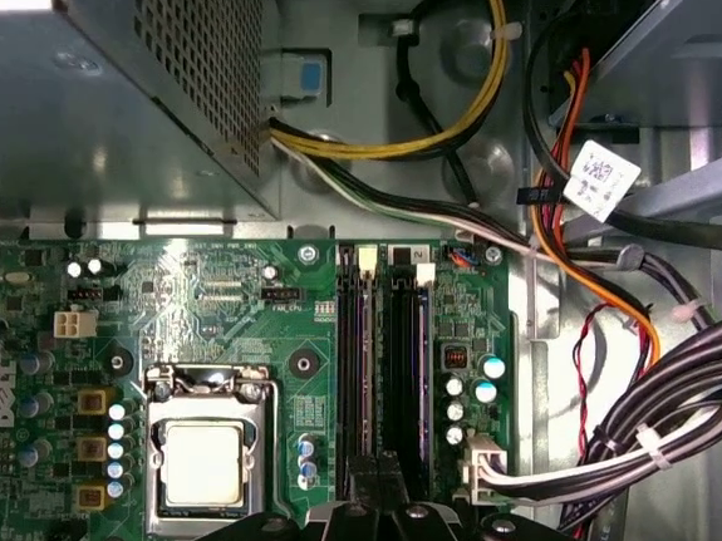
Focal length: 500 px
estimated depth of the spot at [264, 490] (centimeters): 18.6
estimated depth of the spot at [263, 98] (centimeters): 17.5
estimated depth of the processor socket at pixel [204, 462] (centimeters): 18.6
